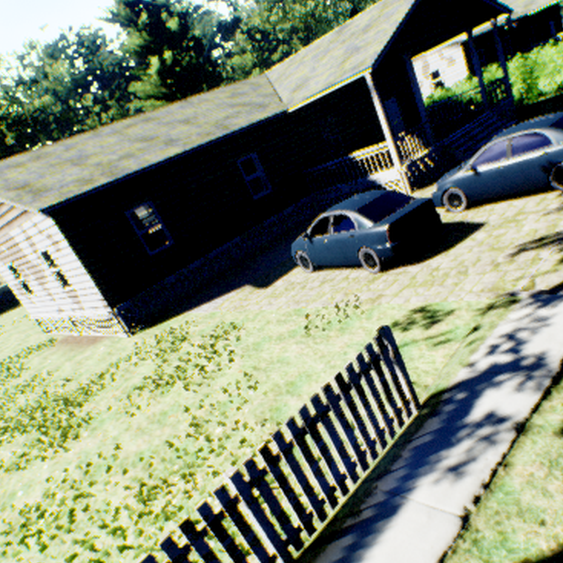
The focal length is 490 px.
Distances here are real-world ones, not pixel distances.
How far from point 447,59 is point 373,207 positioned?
31828 mm

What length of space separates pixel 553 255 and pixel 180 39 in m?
61.1

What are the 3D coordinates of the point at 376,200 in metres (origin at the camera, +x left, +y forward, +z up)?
(-2.37, 12.12, 1.91)

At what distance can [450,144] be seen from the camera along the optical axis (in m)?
20.6

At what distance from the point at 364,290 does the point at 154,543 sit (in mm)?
7042

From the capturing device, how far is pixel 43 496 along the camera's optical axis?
28.4 feet

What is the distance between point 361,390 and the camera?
5409 mm

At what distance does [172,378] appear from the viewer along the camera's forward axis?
1140 cm

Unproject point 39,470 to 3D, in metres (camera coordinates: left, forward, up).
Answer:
(4.72, 9.90, -3.78)

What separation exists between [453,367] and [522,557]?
3.20 m

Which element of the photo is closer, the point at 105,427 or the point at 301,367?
the point at 301,367

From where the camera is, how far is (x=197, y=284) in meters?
20.5

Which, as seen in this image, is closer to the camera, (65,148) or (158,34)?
(65,148)

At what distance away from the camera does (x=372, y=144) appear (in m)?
25.0

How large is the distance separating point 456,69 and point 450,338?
36.2 metres

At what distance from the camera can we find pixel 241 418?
813cm

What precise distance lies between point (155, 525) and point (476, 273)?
23.3 ft

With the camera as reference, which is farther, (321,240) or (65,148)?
(65,148)

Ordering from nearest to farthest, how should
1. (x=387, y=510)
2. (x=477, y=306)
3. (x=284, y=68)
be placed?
(x=387, y=510) → (x=477, y=306) → (x=284, y=68)

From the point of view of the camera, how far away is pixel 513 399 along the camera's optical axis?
5295mm

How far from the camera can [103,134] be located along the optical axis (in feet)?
70.1

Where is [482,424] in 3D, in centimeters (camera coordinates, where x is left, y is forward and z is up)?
(-228, 516, -162)

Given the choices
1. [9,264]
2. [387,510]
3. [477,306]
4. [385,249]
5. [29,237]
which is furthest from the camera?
[9,264]
